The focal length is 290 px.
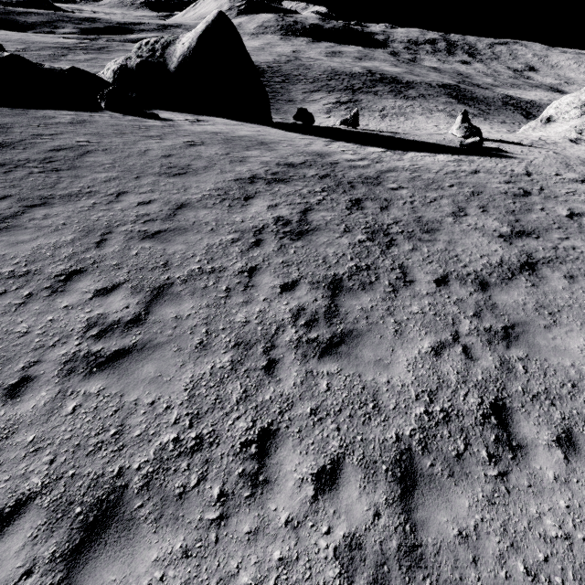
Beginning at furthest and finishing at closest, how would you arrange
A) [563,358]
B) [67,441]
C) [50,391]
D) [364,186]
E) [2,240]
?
1. [364,186]
2. [2,240]
3. [563,358]
4. [50,391]
5. [67,441]

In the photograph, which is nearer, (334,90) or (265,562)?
(265,562)

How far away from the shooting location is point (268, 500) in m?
3.93

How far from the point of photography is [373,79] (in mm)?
63781

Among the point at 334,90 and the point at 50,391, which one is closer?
the point at 50,391

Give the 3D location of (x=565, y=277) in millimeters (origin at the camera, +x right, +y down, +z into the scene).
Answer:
(7907, -437, 8477)

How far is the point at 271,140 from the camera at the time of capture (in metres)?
16.5

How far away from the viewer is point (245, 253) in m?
7.95

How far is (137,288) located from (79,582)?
4.89m

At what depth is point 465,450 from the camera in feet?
15.2

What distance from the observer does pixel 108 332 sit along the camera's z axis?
18.7 feet

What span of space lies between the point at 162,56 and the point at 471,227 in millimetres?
25920

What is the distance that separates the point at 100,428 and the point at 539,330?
9044 mm

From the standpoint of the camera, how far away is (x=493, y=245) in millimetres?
9445

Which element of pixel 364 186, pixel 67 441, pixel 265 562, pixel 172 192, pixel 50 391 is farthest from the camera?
pixel 364 186

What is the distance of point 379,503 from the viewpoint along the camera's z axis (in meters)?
4.02

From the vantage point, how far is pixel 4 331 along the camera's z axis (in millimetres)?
5516

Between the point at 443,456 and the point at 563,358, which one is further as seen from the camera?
the point at 563,358

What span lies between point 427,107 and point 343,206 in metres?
56.5

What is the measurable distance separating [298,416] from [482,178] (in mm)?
14972

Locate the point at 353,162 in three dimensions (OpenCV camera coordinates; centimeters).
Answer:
(302, -646, 1452)

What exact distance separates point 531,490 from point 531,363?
2688mm

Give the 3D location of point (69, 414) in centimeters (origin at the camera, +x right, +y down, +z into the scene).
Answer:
(-346, 189, 452)
